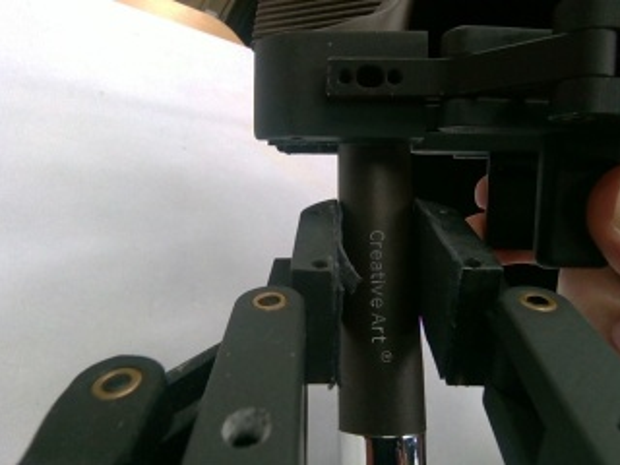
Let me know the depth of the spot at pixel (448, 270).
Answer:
7.7 centimeters.
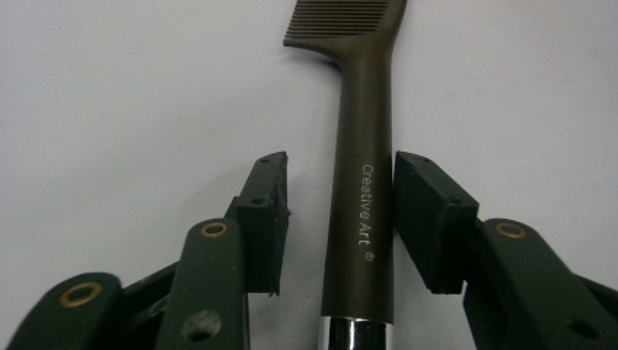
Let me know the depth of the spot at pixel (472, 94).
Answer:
13.3 centimeters.
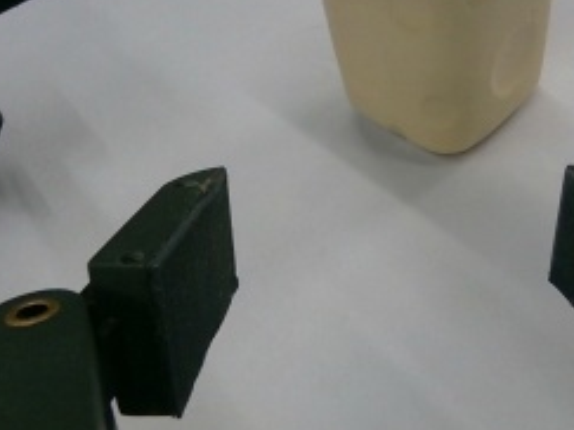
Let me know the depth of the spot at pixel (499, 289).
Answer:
19.5 centimeters.
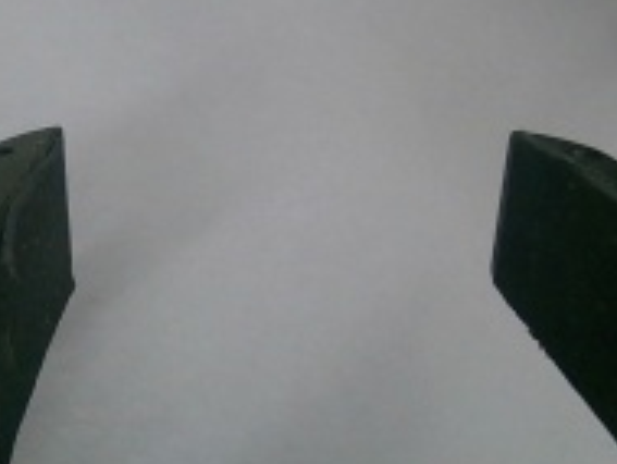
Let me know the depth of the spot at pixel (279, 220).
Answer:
16.7 centimeters.
